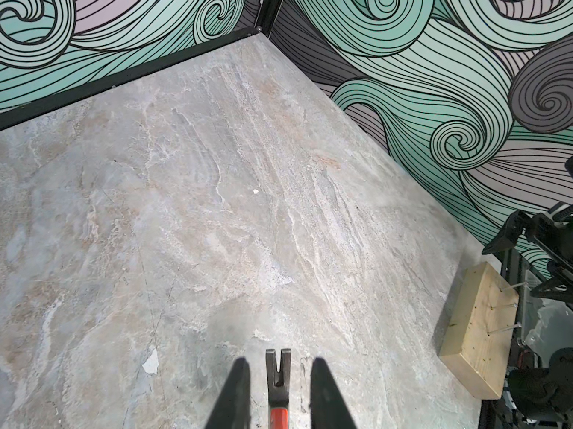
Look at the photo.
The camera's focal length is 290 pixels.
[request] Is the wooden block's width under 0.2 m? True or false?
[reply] true
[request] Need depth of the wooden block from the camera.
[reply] 0.423 m
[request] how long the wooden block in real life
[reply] 0.208 m
